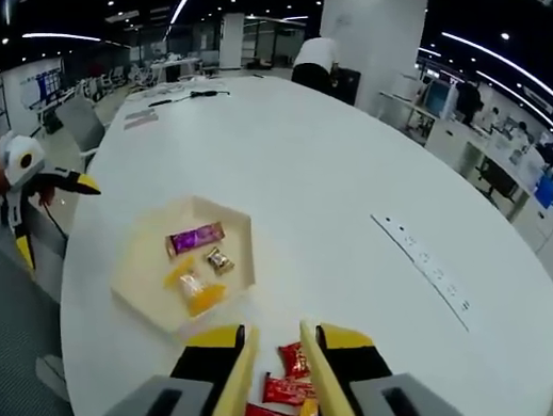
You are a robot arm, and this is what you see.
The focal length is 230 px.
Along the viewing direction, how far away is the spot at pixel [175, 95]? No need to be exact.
41 inches
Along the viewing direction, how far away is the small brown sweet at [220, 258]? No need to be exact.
12 inches
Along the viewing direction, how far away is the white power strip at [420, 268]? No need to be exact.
13 inches
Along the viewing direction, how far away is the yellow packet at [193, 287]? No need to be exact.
9 inches
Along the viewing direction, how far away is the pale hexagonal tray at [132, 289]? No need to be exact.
10 inches
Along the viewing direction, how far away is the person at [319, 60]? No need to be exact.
67 inches
